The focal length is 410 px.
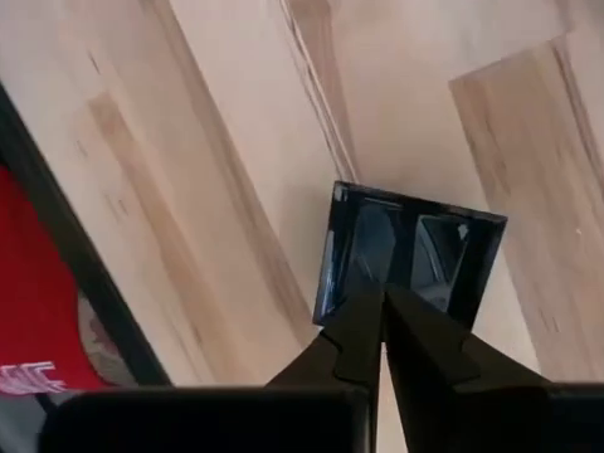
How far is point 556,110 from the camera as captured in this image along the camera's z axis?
130 millimetres

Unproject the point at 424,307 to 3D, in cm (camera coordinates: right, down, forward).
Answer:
(2.6, 1.7, 8.4)

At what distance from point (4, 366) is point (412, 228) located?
45.7cm

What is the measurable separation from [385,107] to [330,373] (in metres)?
0.113

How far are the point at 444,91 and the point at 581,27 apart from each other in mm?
46

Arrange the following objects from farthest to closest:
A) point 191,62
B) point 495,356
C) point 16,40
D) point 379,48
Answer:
point 16,40
point 191,62
point 379,48
point 495,356

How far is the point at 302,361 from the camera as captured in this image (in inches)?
2.55

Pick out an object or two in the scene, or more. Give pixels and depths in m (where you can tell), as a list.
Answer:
- square black mini plate [413,252]: 0.148 m
- black frame rail [50,239]

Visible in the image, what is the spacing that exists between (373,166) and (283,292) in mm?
72

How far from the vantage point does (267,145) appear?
16.9cm

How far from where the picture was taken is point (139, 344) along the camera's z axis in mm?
228

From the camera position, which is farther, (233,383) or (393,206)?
(233,383)

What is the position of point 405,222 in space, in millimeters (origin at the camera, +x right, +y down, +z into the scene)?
(38, -2, 145)

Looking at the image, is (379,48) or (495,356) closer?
(495,356)

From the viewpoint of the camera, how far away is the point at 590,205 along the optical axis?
0.135m

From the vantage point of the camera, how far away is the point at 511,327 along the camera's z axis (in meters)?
0.158

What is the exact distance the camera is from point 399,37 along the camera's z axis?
140mm

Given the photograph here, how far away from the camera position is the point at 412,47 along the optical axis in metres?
0.140
